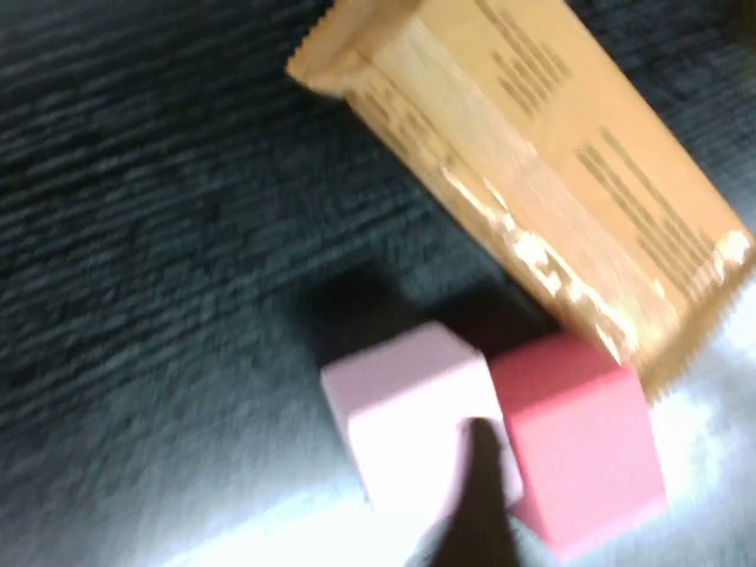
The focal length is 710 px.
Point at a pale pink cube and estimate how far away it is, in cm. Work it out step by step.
Position in the image: (409, 412)
Opposite edges: (350, 456), (498, 403)
Apparent size = √((498 - 350)² + (456 - 403)²) = 157 px
True size ≈ 3.8 cm
Depth = focal length × true size / apparent size = 710 × 3.8 / 157 = 17.2 cm
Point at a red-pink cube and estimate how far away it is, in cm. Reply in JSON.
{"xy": [578, 437], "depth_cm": 17.9}
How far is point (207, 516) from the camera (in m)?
0.20
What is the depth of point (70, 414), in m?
0.19
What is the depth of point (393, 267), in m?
0.20
